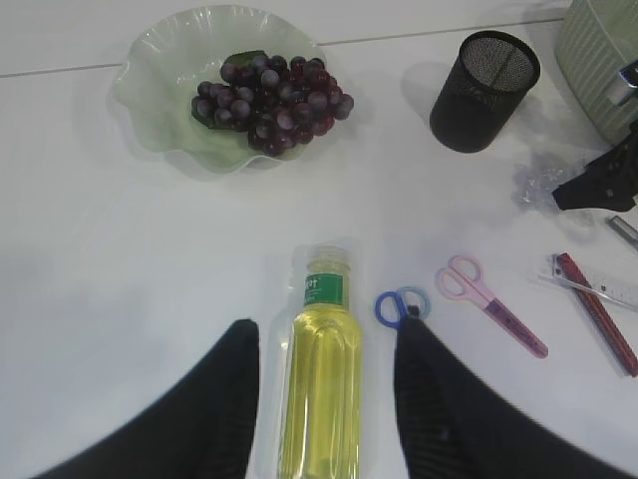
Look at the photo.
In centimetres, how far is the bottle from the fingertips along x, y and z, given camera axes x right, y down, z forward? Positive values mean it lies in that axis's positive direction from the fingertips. [-0.2, 12.7, 27.6]
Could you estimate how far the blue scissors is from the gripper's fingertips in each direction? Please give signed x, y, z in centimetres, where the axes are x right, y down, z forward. [7.6, 3.7, 35.8]
